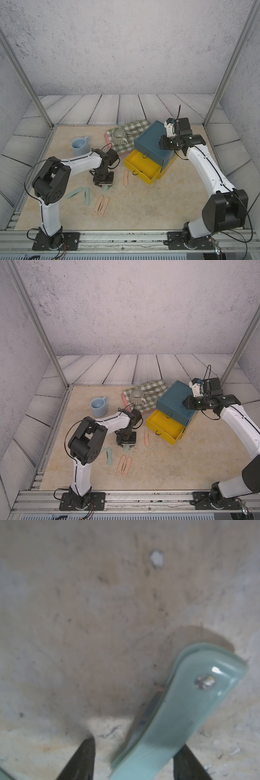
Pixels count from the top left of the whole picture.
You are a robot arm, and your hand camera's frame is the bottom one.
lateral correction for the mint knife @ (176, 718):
2.0 centimetres to the right
